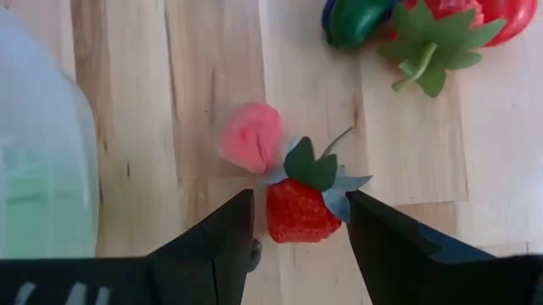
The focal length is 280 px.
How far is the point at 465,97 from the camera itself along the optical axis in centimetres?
12.5

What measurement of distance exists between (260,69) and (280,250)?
8.4 centimetres

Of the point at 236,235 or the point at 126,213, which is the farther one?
the point at 126,213

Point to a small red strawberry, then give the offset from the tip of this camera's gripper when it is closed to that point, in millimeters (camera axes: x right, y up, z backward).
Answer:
(297, 210), offset (-2, -3, 5)

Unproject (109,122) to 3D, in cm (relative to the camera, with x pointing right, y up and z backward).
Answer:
(-7.8, 1.5, -12.9)

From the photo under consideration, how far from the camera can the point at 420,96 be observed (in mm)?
125

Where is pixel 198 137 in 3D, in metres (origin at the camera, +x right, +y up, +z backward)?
(-0.036, 0.008, -0.128)

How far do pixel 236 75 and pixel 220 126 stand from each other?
0.03 meters

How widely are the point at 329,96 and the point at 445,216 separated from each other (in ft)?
0.25

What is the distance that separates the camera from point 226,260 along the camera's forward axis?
0.07m

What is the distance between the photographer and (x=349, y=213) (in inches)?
3.94

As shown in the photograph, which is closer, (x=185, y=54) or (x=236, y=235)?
(x=236, y=235)

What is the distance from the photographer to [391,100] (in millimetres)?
126

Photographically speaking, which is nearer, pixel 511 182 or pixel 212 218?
pixel 212 218

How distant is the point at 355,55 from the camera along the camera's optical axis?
0.413 feet

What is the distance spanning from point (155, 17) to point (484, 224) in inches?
7.08

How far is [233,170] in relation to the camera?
12.7 centimetres

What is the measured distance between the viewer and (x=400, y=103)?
0.412ft
